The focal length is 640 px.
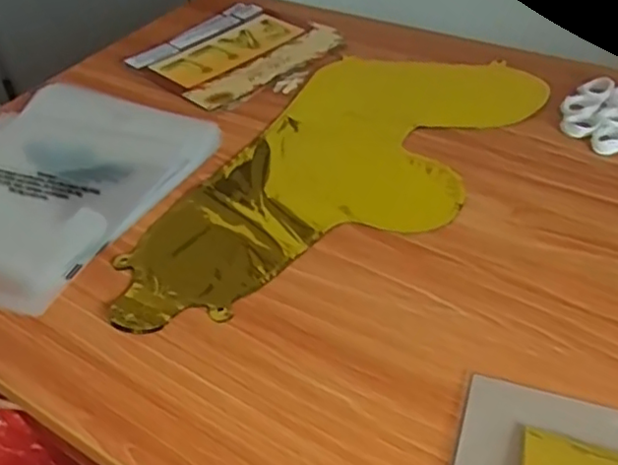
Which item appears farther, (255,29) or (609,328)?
(255,29)

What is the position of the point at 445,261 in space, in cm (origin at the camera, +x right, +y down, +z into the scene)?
(9.4, 2.0, 44.3)

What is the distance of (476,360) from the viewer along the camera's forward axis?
0.38 metres

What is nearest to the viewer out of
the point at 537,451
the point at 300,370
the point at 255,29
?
the point at 537,451

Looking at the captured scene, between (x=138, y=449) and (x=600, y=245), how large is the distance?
0.33 meters

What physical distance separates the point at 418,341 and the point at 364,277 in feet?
0.21

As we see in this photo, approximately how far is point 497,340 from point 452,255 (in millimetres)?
78

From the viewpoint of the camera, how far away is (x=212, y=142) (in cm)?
54.5

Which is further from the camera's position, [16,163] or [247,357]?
[16,163]

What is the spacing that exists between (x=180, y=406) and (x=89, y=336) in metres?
0.08

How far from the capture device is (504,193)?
1.601ft

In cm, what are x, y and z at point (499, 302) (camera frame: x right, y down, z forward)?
(12.2, 4.5, 41.1)

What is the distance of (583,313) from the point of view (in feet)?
1.31

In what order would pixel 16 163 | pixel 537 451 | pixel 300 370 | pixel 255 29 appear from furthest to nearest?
pixel 255 29, pixel 16 163, pixel 300 370, pixel 537 451

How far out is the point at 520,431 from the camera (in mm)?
343

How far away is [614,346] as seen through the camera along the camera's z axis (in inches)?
15.04

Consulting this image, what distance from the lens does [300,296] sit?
42.9 centimetres

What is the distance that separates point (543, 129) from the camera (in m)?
0.55

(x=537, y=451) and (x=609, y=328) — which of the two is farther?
(x=609, y=328)

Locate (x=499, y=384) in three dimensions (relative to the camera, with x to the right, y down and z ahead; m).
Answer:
(0.109, 0.087, 0.366)

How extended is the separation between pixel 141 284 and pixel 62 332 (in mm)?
59

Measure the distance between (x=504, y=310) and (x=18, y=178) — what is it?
392 mm

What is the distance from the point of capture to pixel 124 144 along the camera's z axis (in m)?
0.57
